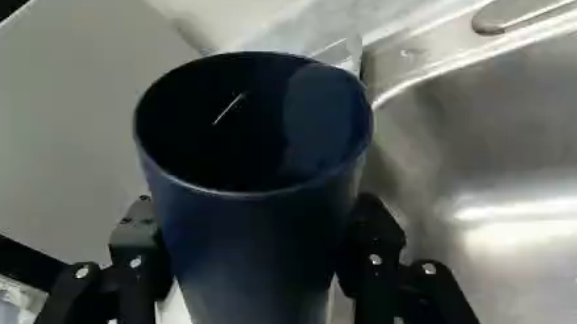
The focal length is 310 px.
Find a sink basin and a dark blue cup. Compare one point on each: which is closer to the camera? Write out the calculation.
Sink basin: pixel (514, 161), depth ~ 35.6 cm
Dark blue cup: pixel (254, 138), depth ~ 16.9 cm
Compare the depths: 16.9 < 35.6
Closer: dark blue cup
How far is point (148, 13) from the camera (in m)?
0.459
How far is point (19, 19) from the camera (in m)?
0.335
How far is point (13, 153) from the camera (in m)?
0.300
